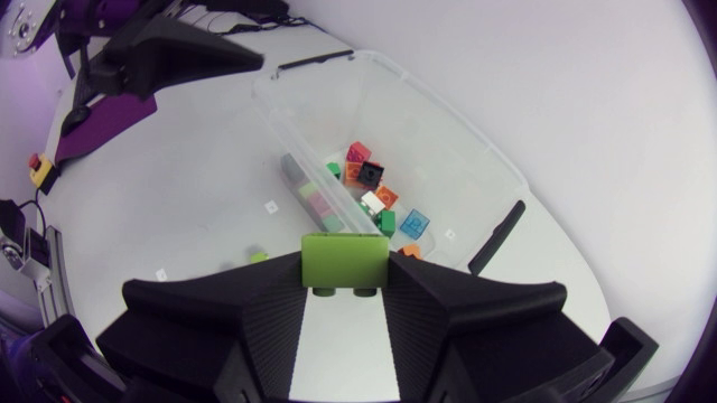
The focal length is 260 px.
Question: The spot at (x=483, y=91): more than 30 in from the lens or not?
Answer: no

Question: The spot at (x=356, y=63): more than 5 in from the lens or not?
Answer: yes

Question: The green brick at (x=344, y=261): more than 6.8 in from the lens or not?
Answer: no

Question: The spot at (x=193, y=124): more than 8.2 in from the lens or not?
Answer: yes

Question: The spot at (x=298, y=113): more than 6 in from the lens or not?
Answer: yes

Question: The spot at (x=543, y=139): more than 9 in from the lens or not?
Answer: yes

